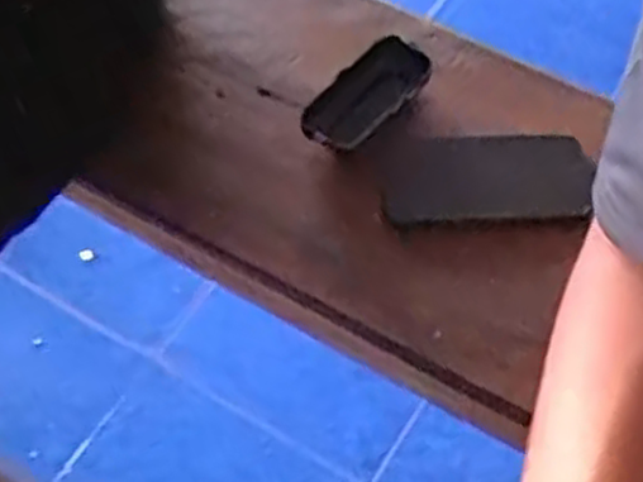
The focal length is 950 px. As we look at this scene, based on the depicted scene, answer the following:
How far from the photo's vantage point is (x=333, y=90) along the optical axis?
698 millimetres

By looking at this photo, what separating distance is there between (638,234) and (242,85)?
1.403 ft

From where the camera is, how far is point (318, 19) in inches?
29.91

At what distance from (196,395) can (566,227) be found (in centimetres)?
57.5

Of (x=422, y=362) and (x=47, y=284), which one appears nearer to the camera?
(x=422, y=362)

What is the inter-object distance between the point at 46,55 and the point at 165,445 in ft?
1.72

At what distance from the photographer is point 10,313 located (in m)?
1.13

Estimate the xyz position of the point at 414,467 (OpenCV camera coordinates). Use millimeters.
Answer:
(103, 250, 1045)

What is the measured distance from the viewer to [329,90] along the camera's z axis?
0.70 meters

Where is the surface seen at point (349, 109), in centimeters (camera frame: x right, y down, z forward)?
(2.1, -9.6, 69.0)

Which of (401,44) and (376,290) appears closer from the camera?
(376,290)

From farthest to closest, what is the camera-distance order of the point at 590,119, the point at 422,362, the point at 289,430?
the point at 289,430
the point at 590,119
the point at 422,362

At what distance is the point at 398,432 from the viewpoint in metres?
1.07

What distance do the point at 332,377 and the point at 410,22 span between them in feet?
1.67

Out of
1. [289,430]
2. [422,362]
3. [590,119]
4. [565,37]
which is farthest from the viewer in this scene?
[565,37]

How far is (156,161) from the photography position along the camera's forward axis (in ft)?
2.27

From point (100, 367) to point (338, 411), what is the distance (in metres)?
0.28

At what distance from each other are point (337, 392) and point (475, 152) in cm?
48.3

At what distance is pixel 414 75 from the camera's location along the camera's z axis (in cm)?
70.8

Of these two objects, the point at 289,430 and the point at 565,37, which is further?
the point at 565,37

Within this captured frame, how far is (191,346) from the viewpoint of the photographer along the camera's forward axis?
1.13 meters

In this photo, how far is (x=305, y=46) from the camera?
75.2cm

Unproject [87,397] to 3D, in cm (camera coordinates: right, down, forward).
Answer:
(-26.7, 18.0, 111.6)
